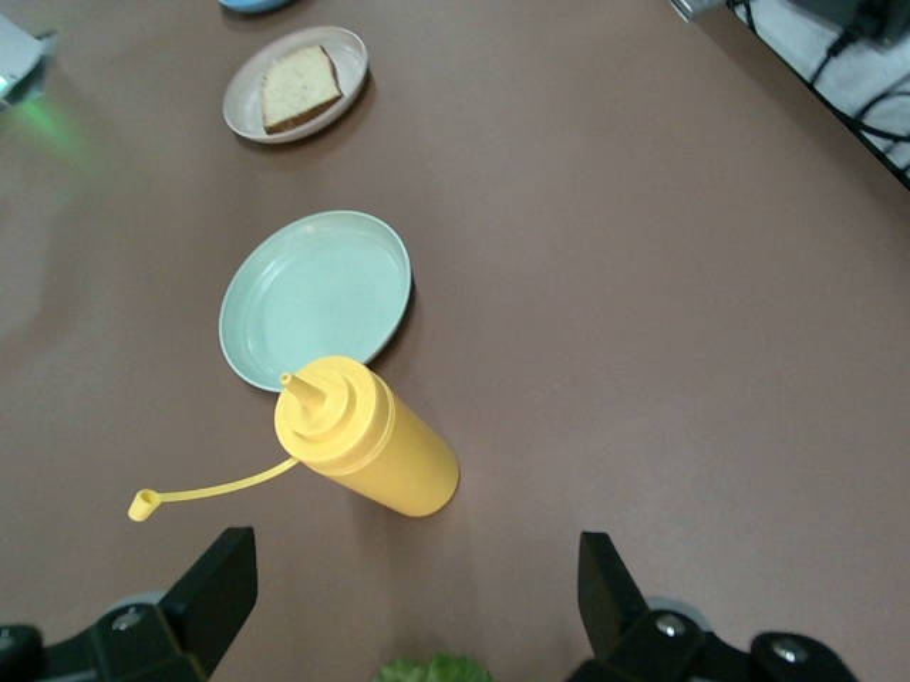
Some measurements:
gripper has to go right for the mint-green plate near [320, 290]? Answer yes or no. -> No
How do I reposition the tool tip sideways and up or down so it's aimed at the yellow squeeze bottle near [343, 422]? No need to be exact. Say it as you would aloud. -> Forty-eight millimetres left; four millimetres up
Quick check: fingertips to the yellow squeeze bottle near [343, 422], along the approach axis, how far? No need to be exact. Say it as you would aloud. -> One hundred twenty-four millimetres
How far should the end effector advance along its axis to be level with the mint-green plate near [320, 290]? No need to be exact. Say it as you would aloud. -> Three hundred ninety-one millimetres
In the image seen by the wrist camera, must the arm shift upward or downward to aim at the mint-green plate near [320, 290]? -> Up
